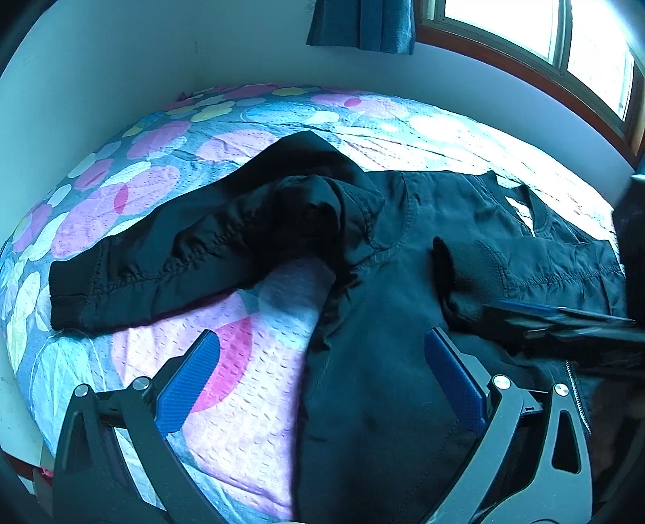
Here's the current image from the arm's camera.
Tell me the distance from the camera to the spot at x=446, y=321. Measure in cm.
approximately 17.4 cm
How much more distant from the viewpoint is the spot at x=382, y=66 than the spot at x=435, y=385 in cm?
approximately 48.2 cm
Camera distance of the spot at x=219, y=293 in cm?
approximately 18.5 cm
i need the depth for the spot at x=316, y=236
Measure in cm.
approximately 16.7 cm
